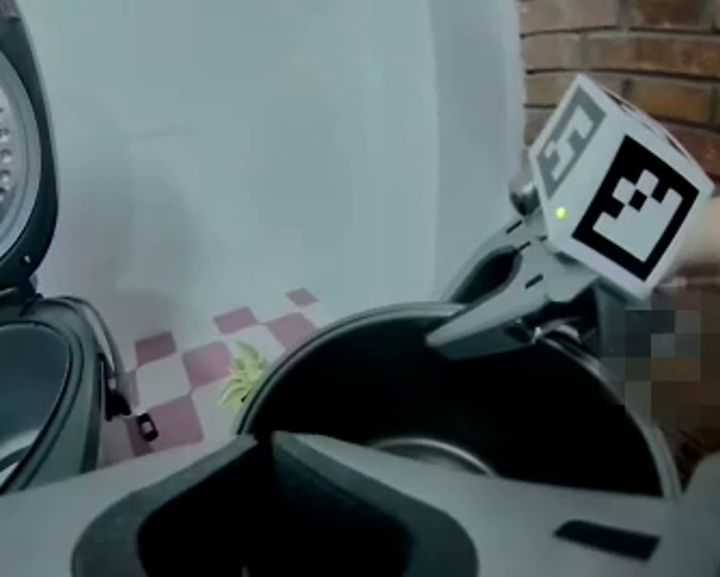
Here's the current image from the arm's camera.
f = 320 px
Q1. distance camera the point at column 423, row 1
In inches, please. Tell me briefly.
A1. Close to 14.7 in.

Q2. distance camera the point at column 320, row 80
In inches, please. Tell me briefly.
A2. Close to 18.5 in.

Q3. distance camera the point at column 350, row 293
In inches, please. Tell me briefly.
A3. Close to 26.4 in.

